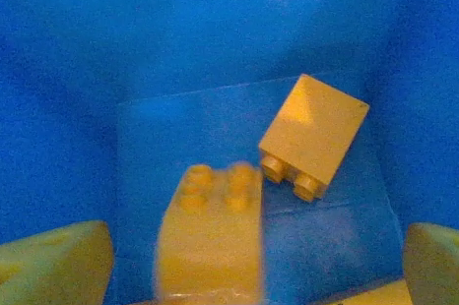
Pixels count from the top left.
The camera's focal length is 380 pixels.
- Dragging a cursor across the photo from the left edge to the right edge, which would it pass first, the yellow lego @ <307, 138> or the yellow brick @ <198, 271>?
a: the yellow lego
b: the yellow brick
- b
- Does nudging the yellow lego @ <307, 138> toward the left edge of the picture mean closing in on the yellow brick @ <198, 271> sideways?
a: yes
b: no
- a
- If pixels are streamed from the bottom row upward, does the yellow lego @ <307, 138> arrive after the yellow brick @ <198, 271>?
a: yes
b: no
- a
